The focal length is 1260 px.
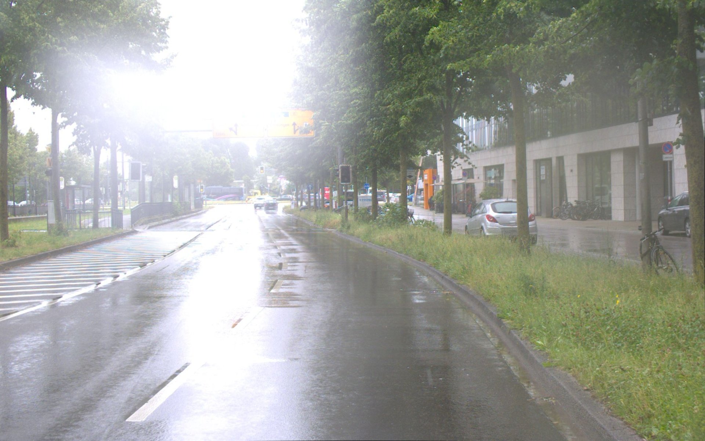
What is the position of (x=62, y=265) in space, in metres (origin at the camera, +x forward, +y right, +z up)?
(28.31, -6.47, -1.09)

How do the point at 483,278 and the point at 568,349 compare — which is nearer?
the point at 568,349

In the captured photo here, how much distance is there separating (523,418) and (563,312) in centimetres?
498

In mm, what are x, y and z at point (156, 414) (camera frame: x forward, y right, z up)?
(9165, -1408, -1436)

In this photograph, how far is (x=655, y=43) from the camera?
1660cm

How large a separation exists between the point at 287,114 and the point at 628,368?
6976cm

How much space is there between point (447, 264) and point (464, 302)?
3029 millimetres

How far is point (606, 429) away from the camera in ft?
27.0

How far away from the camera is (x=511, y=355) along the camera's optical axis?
14.5m

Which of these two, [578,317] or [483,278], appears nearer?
[578,317]

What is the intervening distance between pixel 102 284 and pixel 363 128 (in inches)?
1395

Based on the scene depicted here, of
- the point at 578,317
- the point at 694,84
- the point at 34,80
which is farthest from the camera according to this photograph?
the point at 34,80

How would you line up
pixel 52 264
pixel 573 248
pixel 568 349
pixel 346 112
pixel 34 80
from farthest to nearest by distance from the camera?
pixel 346 112 → pixel 34 80 → pixel 52 264 → pixel 573 248 → pixel 568 349

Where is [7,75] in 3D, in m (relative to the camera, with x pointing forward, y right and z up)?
(32.18, -8.77, 3.56)

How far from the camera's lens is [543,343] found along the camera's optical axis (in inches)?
477

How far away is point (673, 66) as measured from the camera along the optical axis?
14.6m

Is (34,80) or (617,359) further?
(34,80)

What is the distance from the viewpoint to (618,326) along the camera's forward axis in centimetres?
1135

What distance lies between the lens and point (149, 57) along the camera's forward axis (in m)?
45.3

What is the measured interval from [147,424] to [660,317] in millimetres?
5635

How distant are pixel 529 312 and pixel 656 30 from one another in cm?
493

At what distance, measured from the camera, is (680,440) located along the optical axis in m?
7.15

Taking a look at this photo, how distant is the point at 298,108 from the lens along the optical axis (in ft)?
259
